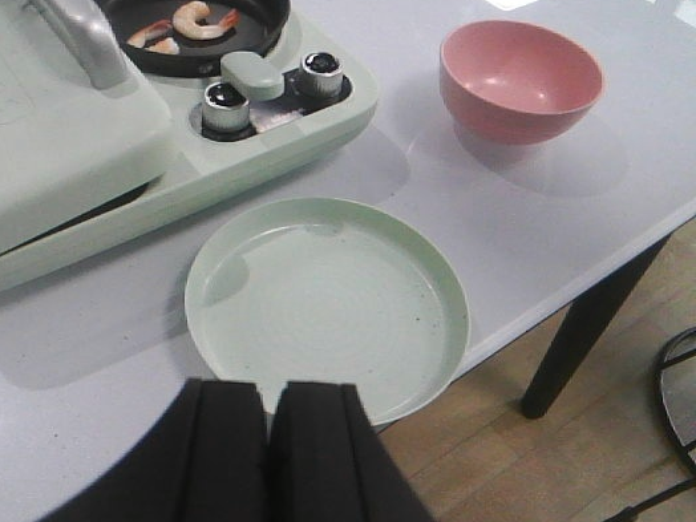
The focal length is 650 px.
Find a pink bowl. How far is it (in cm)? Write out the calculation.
Pixel: (517, 83)
Opposite edges: (440, 83), (603, 83)
Apparent size = 603 - 440 = 163 px
Actual size ≈ 13.7 cm
Depth = focal length * actual size / apparent size = 650 * 13.7 / 163 = 54.6 cm
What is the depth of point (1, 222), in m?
0.363
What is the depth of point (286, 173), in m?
0.525
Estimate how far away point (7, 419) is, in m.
0.382
